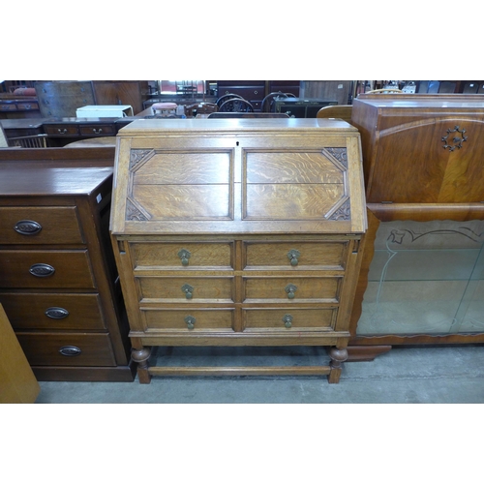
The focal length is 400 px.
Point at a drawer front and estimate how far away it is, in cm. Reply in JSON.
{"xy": [296, 255], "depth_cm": 149.4}
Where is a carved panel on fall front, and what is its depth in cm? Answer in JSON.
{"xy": [180, 185], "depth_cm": 145.8}
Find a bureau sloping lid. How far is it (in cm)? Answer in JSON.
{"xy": [239, 177], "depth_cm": 145.8}
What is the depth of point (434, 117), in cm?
141.8
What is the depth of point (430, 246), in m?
1.712
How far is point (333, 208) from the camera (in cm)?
144.7
